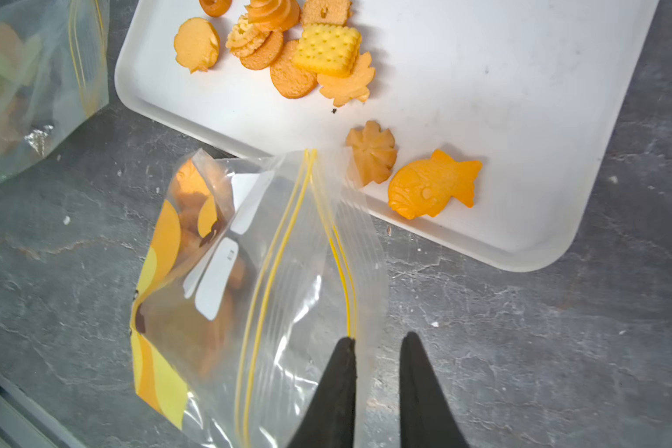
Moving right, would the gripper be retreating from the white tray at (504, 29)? No.
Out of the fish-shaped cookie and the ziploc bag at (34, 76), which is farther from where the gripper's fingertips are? The ziploc bag.
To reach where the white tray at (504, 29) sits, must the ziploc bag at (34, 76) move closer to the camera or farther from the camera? Closer.
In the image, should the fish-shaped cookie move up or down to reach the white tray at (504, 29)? Up.
